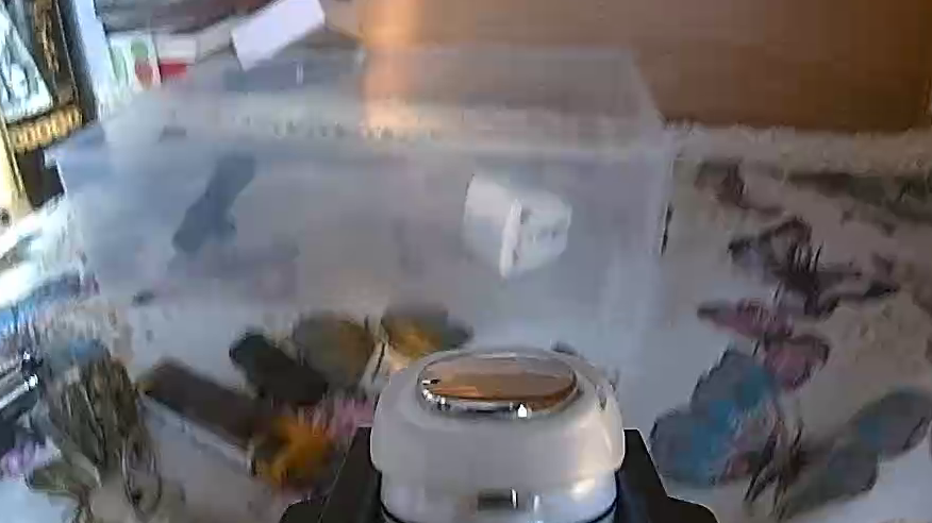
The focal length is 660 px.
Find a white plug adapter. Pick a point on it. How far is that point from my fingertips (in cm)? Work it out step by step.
Where the fingertips would meet: at (499, 471), depth ≈ 12.9 cm
White plug adapter: at (515, 222), depth ≈ 22.8 cm
Forward = object depth - fingertip depth = 22.8 - 12.9 = 9.9 cm
Right of the fingertips ≈ 0.6 cm
Down from the fingertips ≈ -6.0 cm
Distance = sqrt(forward^2 + right^2 + down^2) = sqrt(9.9^2 + 0.6^2 + (-6.0)^2) = 11.6 cm
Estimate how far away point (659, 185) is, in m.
0.210
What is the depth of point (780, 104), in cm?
44.2
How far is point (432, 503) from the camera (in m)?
0.090
